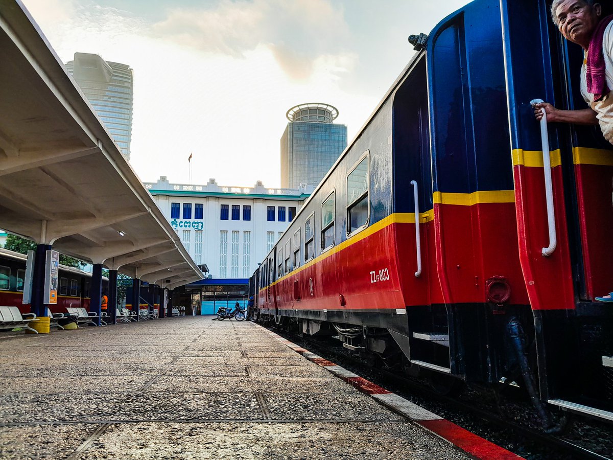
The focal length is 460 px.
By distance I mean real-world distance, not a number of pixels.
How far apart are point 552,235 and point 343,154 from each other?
4.10m

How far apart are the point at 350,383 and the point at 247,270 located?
43283 millimetres

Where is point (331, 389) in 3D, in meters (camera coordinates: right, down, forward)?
(0.21, 1.35, 3.84)

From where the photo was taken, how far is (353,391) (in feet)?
12.3

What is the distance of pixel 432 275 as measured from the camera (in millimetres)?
3877

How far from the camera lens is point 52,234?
1353 cm

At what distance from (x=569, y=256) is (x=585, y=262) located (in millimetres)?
81

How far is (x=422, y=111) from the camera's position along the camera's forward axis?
14.2ft

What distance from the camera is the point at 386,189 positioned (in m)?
4.30

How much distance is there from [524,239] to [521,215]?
0.44 feet

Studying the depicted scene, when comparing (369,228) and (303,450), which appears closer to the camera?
(303,450)

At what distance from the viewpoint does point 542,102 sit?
2623 mm

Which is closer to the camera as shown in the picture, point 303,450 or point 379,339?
point 303,450

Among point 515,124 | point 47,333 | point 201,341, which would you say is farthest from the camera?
point 47,333

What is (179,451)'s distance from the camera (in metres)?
2.19

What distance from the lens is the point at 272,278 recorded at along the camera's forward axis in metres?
15.4

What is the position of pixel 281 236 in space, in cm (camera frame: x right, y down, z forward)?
(-77, 21, 1392)

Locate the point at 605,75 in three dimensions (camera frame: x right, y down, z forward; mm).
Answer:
(1473, -762, 2246)

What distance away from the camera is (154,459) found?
2061 millimetres

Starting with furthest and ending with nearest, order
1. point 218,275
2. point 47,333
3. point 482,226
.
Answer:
point 218,275 → point 47,333 → point 482,226

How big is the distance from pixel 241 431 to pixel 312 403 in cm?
89

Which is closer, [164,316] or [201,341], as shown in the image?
[201,341]

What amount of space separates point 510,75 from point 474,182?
857mm
